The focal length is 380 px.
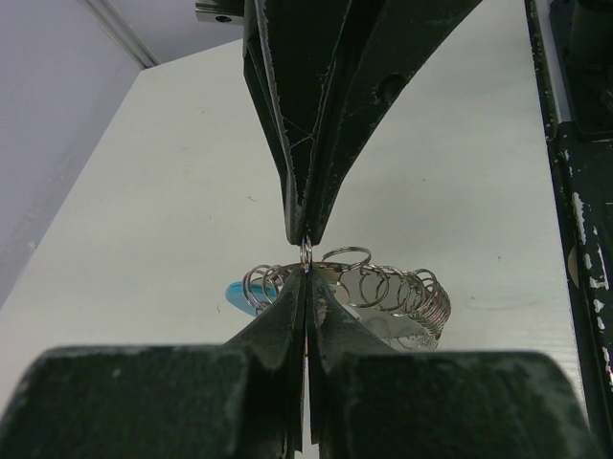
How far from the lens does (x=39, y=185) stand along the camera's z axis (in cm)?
61.0

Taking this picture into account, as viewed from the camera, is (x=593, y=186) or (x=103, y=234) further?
(x=103, y=234)

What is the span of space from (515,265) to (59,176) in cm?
69.7

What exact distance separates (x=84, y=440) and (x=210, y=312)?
37.0cm

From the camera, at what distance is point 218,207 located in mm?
458

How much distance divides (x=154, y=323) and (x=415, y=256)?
0.285 meters

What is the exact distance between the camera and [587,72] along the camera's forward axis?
1.111ft

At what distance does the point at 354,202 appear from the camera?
0.381 meters

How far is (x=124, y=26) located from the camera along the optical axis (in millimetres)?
742

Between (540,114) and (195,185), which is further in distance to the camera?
(195,185)

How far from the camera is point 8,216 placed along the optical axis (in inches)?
22.33

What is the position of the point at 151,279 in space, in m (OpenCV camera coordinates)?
(-0.190, 0.061, 0.441)

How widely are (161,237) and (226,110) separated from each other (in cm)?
22.0

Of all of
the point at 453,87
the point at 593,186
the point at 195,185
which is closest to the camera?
the point at 593,186

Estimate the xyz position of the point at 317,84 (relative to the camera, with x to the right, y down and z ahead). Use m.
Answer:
(0.001, -0.038, 0.098)

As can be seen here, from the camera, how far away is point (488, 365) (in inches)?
1.30

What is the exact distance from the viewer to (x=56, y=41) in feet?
2.110

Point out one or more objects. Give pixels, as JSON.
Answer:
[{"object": "keyring", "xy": [394, 287]}]
